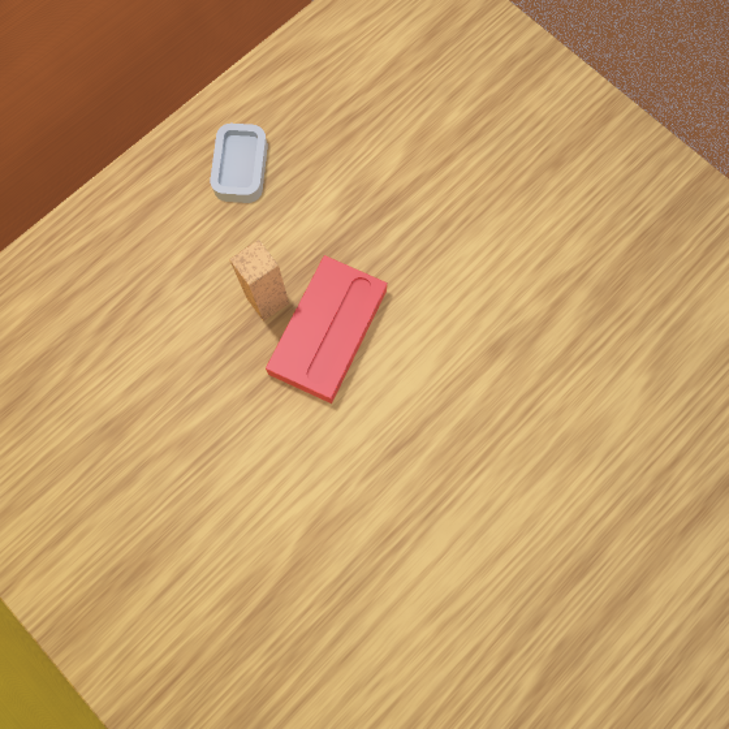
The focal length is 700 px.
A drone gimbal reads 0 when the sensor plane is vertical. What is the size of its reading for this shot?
75 degrees.
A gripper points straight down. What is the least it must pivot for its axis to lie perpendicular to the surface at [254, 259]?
0 degrees.
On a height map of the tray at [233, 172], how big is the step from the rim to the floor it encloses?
1.0 cm.
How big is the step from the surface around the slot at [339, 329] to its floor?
0.4 cm.
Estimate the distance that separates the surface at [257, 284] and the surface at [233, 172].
18.3 cm.
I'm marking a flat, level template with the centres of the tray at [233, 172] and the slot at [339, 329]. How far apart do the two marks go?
21.7 cm.
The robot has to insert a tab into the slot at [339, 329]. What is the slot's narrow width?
2.1 cm.
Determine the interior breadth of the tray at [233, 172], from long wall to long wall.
3.5 cm.
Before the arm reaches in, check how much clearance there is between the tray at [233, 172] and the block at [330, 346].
10.3 cm.
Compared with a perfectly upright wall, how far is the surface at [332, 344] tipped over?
89 degrees.
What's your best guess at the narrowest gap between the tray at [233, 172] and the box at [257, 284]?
9.2 cm.
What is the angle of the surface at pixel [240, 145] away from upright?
90 degrees.
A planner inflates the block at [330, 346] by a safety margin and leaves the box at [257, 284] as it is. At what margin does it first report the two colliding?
1.4 cm.
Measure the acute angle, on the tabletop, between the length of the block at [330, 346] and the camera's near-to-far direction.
23 degrees.
